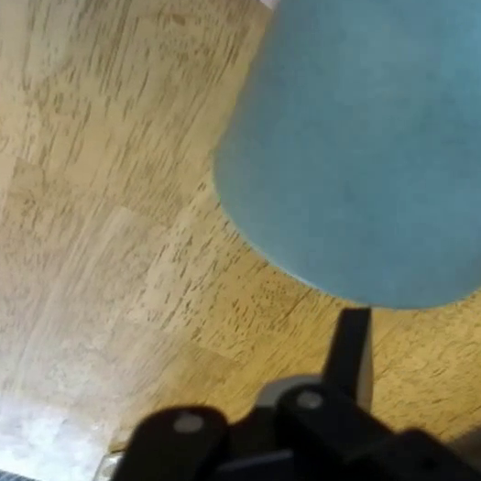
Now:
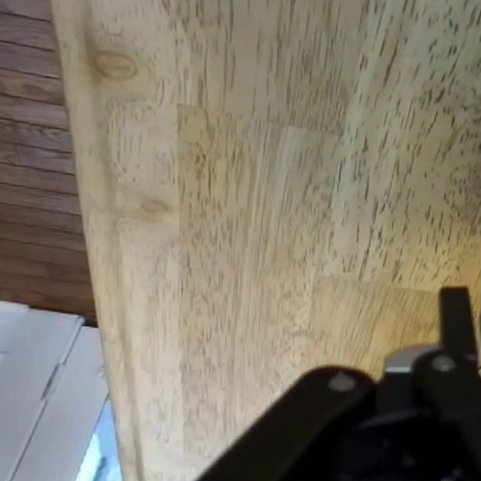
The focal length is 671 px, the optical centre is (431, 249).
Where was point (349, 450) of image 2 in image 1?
on the gripper
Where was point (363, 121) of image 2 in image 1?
[191, 224]
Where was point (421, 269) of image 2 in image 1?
[219, 339]
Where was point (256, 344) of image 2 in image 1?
[48, 347]
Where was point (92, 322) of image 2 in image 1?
out of view
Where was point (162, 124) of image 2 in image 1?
out of view
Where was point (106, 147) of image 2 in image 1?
out of view
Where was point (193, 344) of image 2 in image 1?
out of view
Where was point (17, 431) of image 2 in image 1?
out of view
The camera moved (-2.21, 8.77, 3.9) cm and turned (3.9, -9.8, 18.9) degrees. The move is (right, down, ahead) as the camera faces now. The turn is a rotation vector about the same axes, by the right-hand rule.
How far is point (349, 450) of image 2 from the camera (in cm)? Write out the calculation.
Same point in image 1: it moves with the camera, so can't triangulate
Depth ≈ 11.3 cm
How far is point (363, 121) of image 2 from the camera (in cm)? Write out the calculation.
Same point in image 1: (191, 224)
Lens distortion: small
With the camera's turn undone = (191, 224) rotated by (-3.9, 9.8, -18.9) degrees = (324, 327)
Shift in y = 327 - 121 = 206 px
Pixels from centre = 327 - 249 = 78 px
Depth = (focal length · move down - pixels from centre · move ahead) / shift = (671 · 8.77 - 78 · 3.9) / 206 = (5884.67 - 304.2) / 206 = 5580.47 / 206 = 27.1 cm
